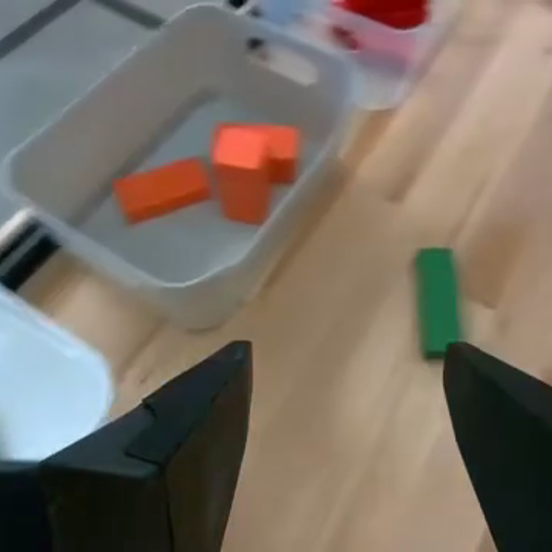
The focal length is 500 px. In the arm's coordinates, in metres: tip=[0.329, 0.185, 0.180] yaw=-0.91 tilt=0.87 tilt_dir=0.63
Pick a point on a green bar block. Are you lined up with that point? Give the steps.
Green bar block: at (439, 313)
Going straight down, the gripper lands at: (319, 484)
Gap right in the picture ~ 0.076 m
Gap up in the picture ~ 0.101 m
Picture right, in the arm's axes = (cos(yaw), sin(yaw)) = (cos(-0.91), sin(-0.91)) = (0.614, -0.790)
Picture up, in the arm's axes = (-sin(yaw), cos(yaw)) = (0.790, 0.614)
Move = gap right * picture right + gap up * picture up = 0.076 * (0.614, -0.790) + 0.101 * (0.790, 0.614) = (0.126, 0.002) m
Goal = tip + move = (0.329, 0.185) + (0.126, 0.002) = (0.455, 0.187) m
Distance to move = sqrt(0.126**2 + 0.002**2) = 0.126 m
Lined up (within 0.02 m)? 0.126 >= 0.02, so no
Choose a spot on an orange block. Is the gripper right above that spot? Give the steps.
Orange block: at (160, 190)
Going straight down, the gripper lands at: (319, 484)
Gap right in the picture ~ -0.110 m
Gap up in the picture ~ 0.186 m
Picture right, in the arm's axes = (cos(yaw), sin(yaw)) = (cos(-0.91), sin(-0.91)) = (0.614, -0.790)
Picture up, in the arm's axes = (-sin(yaw), cos(yaw)) = (0.790, 0.614)
Move = gap right * picture right + gap up * picture up = -0.110 * (0.614, -0.790) + 0.186 * (0.790, 0.614) = (0.079, 0.201) m
Goal = tip + move = (0.329, 0.185) + (0.079, 0.201) = (0.408, 0.386) m
Distance to move = sqrt(0.079**2 + 0.201**2) = 0.216 m
Lined up (within 0.02 m)? 0.216 >= 0.02, so no
